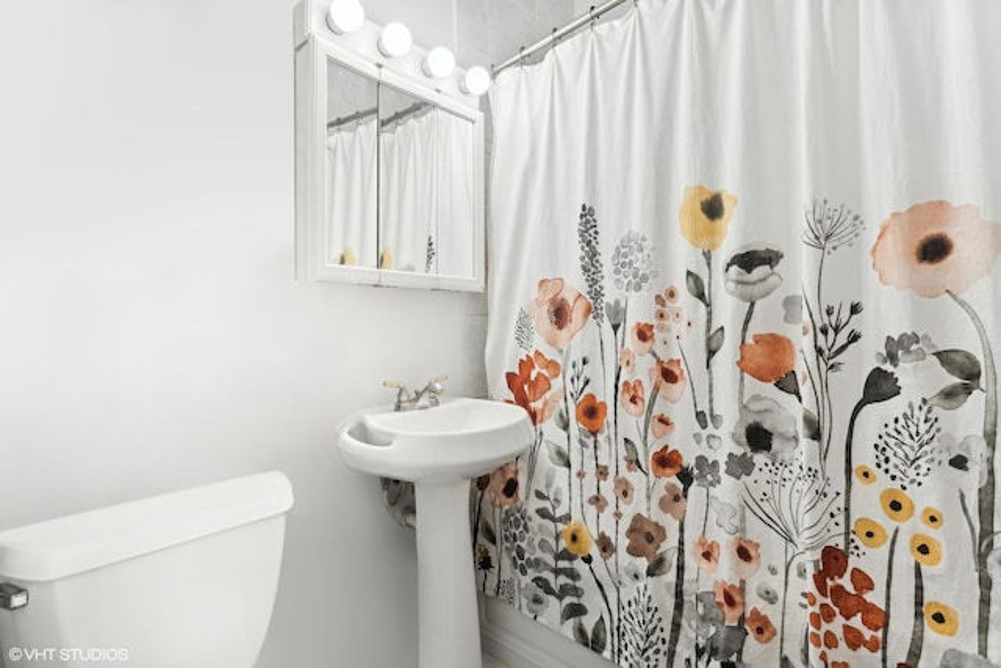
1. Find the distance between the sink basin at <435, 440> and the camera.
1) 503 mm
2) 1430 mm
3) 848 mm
2
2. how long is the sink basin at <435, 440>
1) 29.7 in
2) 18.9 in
2
